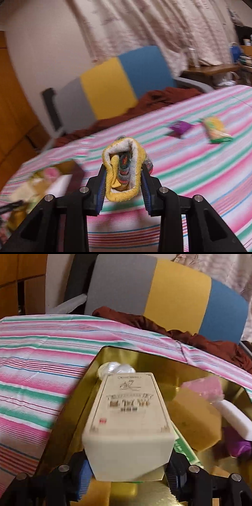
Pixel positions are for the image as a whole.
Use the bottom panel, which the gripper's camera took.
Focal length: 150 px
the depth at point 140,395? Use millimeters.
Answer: Somewhere near 112 mm.
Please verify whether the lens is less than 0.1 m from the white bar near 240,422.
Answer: no
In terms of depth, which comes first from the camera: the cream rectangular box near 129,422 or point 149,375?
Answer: Closer: the cream rectangular box near 129,422
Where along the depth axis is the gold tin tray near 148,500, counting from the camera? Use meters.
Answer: Depth: 0.113 m.
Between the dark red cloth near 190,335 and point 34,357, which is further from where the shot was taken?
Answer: Probably the dark red cloth near 190,335.
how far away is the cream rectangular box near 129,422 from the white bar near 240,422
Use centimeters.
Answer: Close to 16.9 cm.
